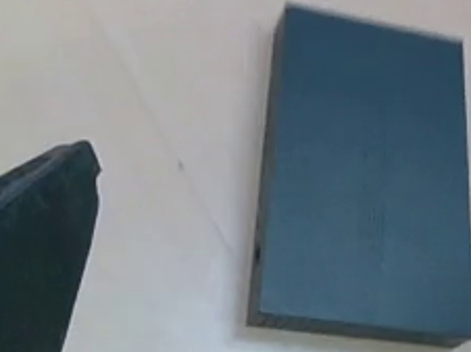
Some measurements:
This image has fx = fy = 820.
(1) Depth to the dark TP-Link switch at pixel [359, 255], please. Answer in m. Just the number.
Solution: 0.364
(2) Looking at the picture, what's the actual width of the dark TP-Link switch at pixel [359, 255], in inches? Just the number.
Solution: 4.0
